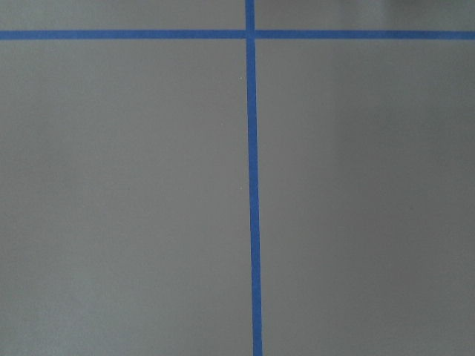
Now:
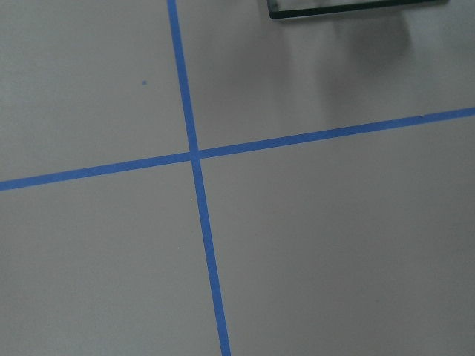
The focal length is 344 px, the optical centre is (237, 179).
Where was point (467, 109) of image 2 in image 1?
out of view
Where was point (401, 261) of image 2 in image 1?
[438, 171]
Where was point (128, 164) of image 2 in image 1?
[183, 32]
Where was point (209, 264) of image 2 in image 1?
[250, 144]
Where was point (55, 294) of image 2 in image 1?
[93, 150]
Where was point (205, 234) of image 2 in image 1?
[250, 114]
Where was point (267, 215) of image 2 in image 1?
[314, 105]
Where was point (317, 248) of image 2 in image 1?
[358, 145]
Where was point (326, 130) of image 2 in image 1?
[385, 31]
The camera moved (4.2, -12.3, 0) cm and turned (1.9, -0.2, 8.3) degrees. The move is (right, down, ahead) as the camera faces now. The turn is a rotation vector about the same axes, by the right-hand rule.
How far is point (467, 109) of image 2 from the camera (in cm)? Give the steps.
Match in image 1: out of view, so can't triangulate
Estimated depth ≈ 40.6 cm
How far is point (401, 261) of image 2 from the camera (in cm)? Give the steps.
Match in image 1: (438, 171)
Lens distortion: small
Without the rotation = (438, 171) rotated by (-1.9, 0.2, -8.3) degrees = (437, 153)
Parallax in y = 153 - 261 = -108 px
Pixels from centre = 153 - 179 = -26 px
Depth = (focal length * move down - pixels from centre * move ahead) / parallax = (344 * (-12.3) - (-26) * 0) / (-108) = (-4231.2 - 0) / (-108) = -4231.2 / (-108) = 39.2 cm
